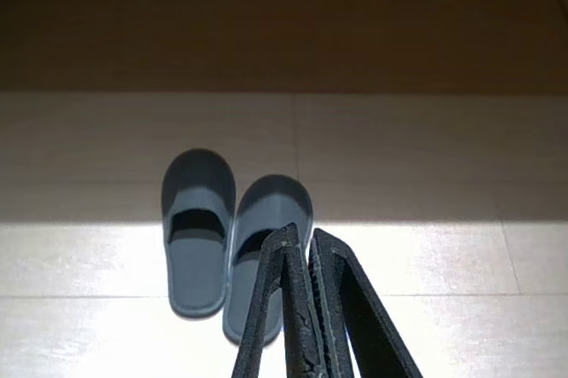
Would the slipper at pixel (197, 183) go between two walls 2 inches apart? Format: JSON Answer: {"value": false}
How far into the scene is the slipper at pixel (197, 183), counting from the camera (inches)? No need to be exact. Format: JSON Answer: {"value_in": 30}
